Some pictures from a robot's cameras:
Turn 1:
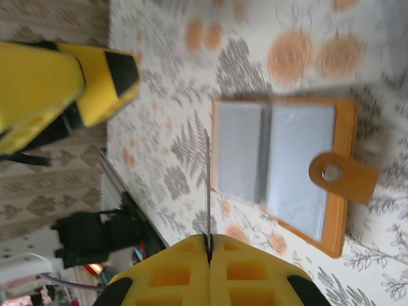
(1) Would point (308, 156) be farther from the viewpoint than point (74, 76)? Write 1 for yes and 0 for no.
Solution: 1
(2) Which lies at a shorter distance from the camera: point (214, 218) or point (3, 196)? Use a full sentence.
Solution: Looking at point (214, 218) and point (3, 196), what sits nearer the lens is point (214, 218).
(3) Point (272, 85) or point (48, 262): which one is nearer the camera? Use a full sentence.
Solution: Of point (272, 85) and point (48, 262), the lower depth value goes to point (272, 85).
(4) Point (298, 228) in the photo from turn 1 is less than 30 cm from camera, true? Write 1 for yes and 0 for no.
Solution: 1
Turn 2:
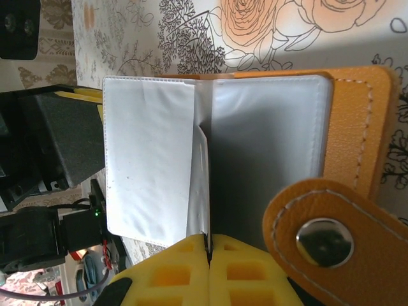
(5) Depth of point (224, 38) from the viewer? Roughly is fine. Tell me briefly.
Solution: The distance from the camera to point (224, 38) is 12 cm.
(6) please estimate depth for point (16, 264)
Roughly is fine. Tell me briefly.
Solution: The z-distance from the camera to point (16, 264) is 33 cm.
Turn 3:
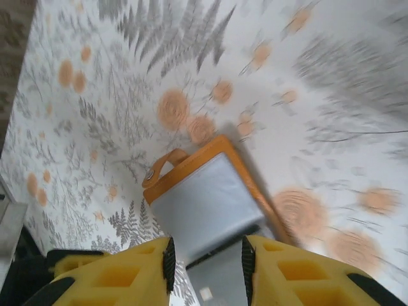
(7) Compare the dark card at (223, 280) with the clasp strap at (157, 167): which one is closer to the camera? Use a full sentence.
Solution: From the camera's viewpoint, the closer of the dark card at (223, 280) and the clasp strap at (157, 167) is the dark card.
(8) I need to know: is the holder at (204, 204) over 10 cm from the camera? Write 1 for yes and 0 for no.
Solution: 1
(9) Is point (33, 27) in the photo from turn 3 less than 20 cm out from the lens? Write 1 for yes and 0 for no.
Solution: 0
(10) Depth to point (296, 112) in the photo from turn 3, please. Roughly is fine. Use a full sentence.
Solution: The range from the camera to point (296, 112) in the photo from turn 3 is 18 cm.
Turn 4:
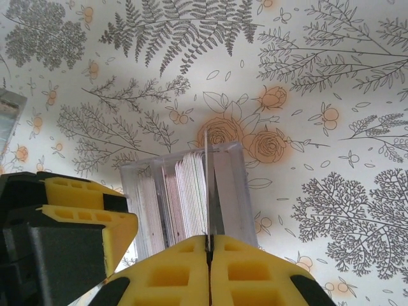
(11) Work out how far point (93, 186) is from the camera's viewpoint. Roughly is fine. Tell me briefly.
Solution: Looking through the camera, point (93, 186) is about 20 cm away.
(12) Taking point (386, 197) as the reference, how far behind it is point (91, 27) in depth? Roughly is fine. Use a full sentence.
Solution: Along the optical axis, point (91, 27) is offset behind point (386, 197) by 8 cm.
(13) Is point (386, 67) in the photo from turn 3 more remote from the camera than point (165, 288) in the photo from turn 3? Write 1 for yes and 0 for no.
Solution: 1
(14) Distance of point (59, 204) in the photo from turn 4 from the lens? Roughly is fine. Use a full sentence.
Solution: The depth at point (59, 204) in the photo from turn 4 is 18 cm.
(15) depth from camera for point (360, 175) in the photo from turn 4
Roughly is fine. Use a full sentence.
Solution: Point (360, 175) in the photo from turn 4 lies at roughly 18 cm from the camera.
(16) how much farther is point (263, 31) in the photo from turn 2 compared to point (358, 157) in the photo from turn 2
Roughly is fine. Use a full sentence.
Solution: The difference in camera distance, point (263, 31) in the photo from turn 2 minus point (358, 157) in the photo from turn 2, is 3 cm.
